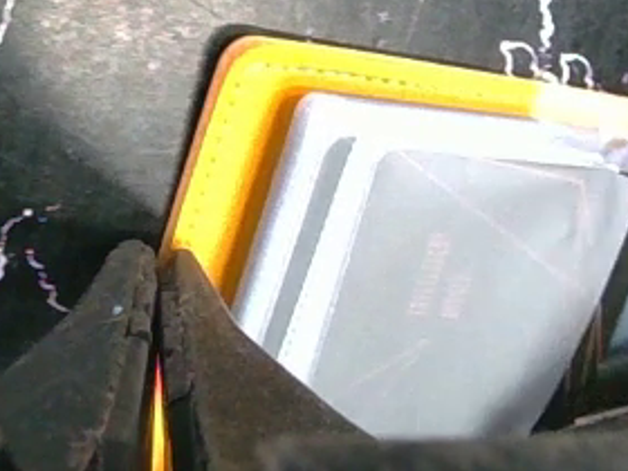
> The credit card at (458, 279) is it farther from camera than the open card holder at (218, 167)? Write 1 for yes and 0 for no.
1
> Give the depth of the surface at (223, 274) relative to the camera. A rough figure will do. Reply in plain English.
I'd estimate 15cm.
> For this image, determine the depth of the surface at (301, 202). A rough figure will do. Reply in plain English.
Its depth is about 15cm.
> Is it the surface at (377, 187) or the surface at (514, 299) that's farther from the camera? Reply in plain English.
It would be the surface at (514, 299).
